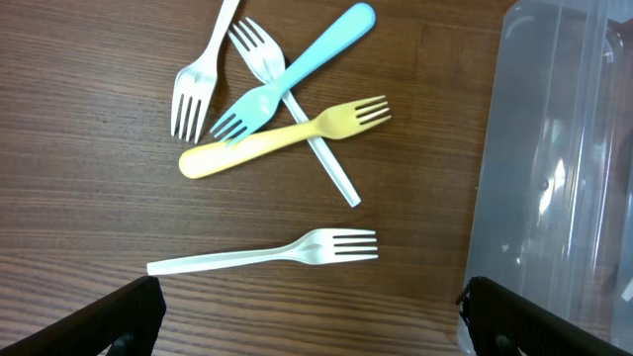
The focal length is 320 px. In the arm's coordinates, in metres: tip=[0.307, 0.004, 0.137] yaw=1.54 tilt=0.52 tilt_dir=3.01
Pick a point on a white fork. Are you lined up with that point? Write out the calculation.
White fork: pixel (315, 250)
Where the gripper would land: (303, 236)
Error right in the picture ≈ 0.009 m
Error up in the picture ≈ -0.011 m
Picture right, in the arm's axes = (cos(yaw), sin(yaw)) = (cos(1.54), sin(1.54)) = (0.031, 1.000)
Picture up, in the arm's axes = (-sin(yaw), cos(yaw)) = (-1.000, 0.031)
Move = error right · picture right + error up · picture up = 0.009 · (0.031, 1.000) + (-0.011) · (-1.000, 0.031) = (0.011, 0.009) m
New position = tip + move = (0.307, 0.004) + (0.011, 0.009) = (0.318, 0.013) m
Distance to move = √(0.011² + 0.009²) = 0.014 m
Lined up (within 0.02 m)? 0.014 < 0.02, so yes
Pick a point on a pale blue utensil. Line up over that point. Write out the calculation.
Pale blue utensil: pixel (249, 114)
Where the gripper would land: (303, 236)
Error right in the picture ≈ -0.040 m
Error up in the picture ≈ 0.088 m
Picture right, in the arm's axes = (cos(yaw), sin(yaw)) = (cos(1.54), sin(1.54)) = (0.031, 1.000)
Picture up, in the arm's axes = (-sin(yaw), cos(yaw)) = (-1.000, 0.031)
Move = error right · picture right + error up · picture up = -0.040 · (0.031, 1.000) + 0.088 · (-1.000, 0.031) = (-0.089, -0.037) m
New position = tip + move = (0.307, 0.004) + (-0.089, -0.037) = (0.218, -0.033) m
Distance to move = √((-0.089)² + (-0.037)²) = 0.096 m
Already lined up (within 0.02 m)? 0.096 ≥ 0.02, so no
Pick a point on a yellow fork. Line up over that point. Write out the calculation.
Yellow fork: pixel (339, 123)
Where the gripper would land: (303, 236)
Error right in the picture ≈ 0.026 m
Error up in the picture ≈ 0.085 m
Picture right, in the arm's axes = (cos(yaw), sin(yaw)) = (cos(1.54), sin(1.54)) = (0.031, 1.000)
Picture up, in the arm's axes = (-sin(yaw), cos(yaw)) = (-1.000, 0.031)
Move = error right · picture right + error up · picture up = 0.026 · (0.031, 1.000) + 0.085 · (-1.000, 0.031) = (-0.084, 0.029) m
New position = tip + move = (0.307, 0.004) + (-0.084, 0.029) = (0.223, 0.033) m
Distance to move = √((-0.084)² + 0.029²) = 0.089 m
Already lined up (within 0.02 m)? 0.089 ≥ 0.02, so no
